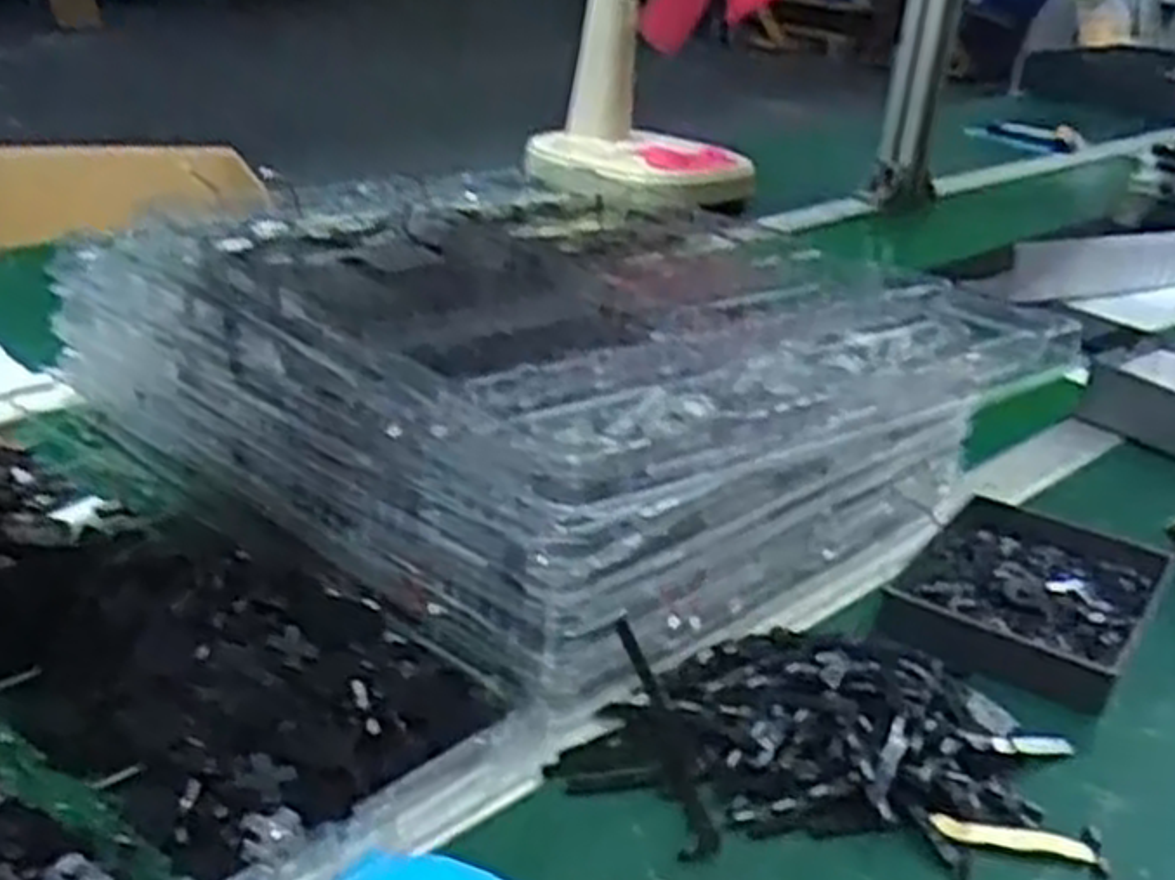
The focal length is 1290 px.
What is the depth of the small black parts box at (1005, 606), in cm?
65.1
